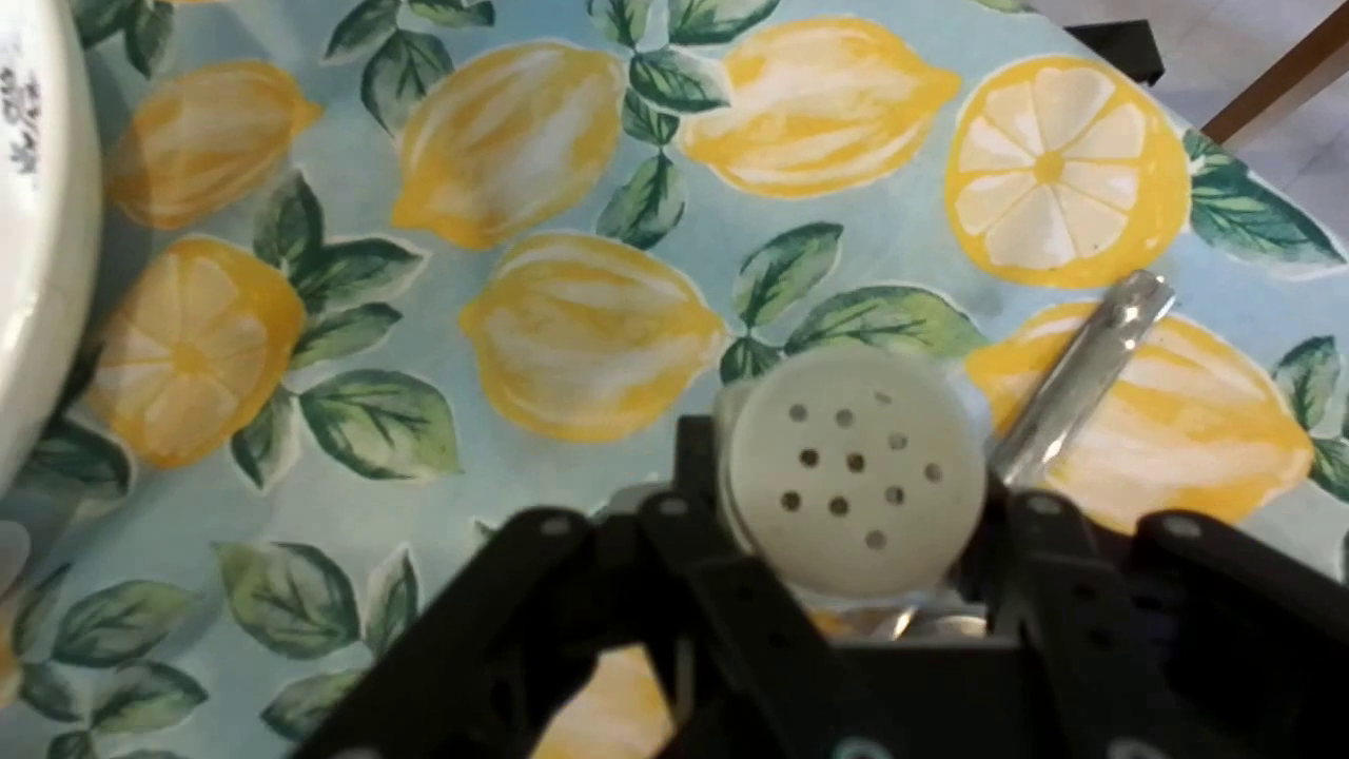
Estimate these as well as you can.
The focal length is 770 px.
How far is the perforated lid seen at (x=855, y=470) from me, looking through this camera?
12 centimeters

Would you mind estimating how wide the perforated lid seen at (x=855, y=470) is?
4 centimeters

